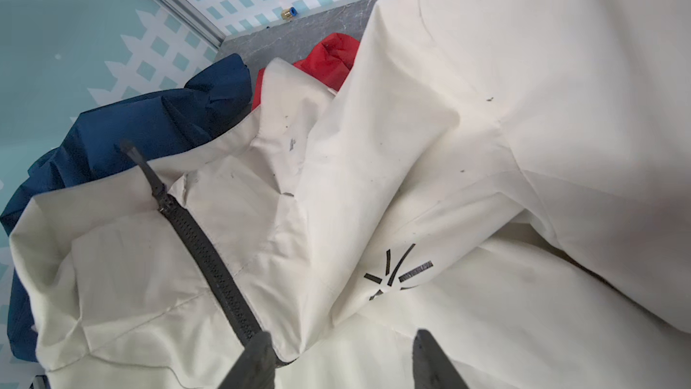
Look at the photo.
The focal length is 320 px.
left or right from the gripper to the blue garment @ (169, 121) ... Left
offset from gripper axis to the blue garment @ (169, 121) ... 23.2 cm left, then 4.7 cm down
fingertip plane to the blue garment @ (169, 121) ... 34.3 cm
